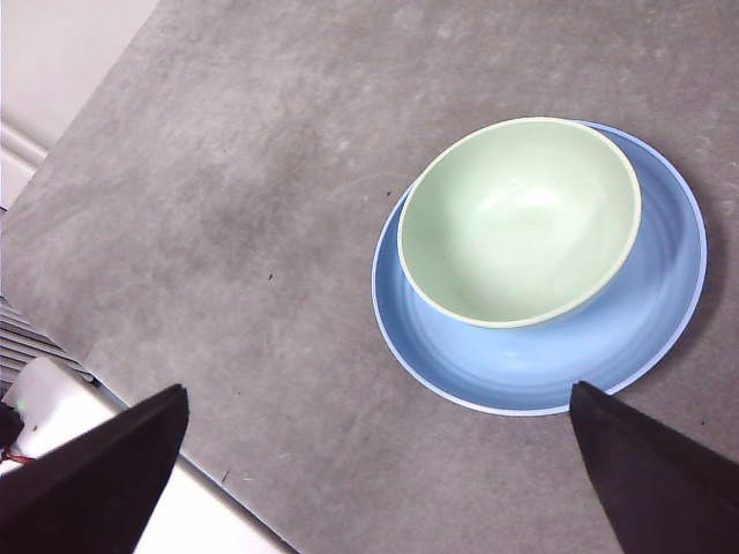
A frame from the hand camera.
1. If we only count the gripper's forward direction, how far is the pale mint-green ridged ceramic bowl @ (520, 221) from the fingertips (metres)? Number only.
0.245
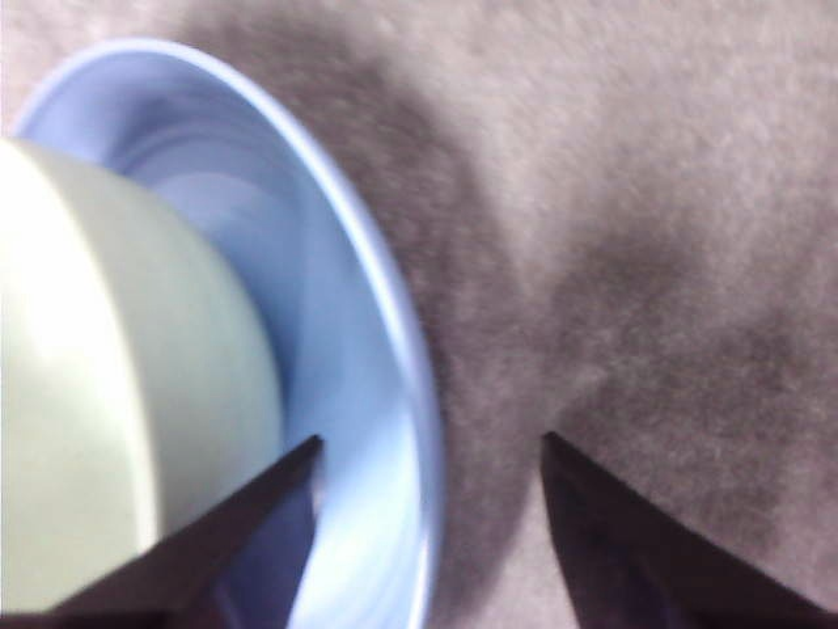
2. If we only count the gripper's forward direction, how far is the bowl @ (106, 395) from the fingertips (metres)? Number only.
0.051
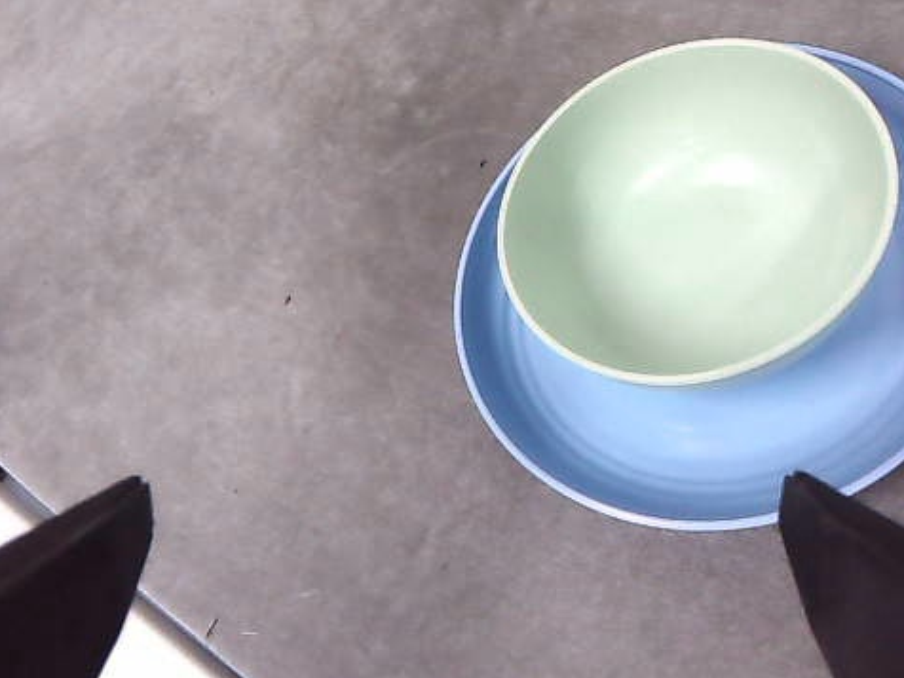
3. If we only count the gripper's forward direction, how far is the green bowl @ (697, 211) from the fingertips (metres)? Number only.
0.244
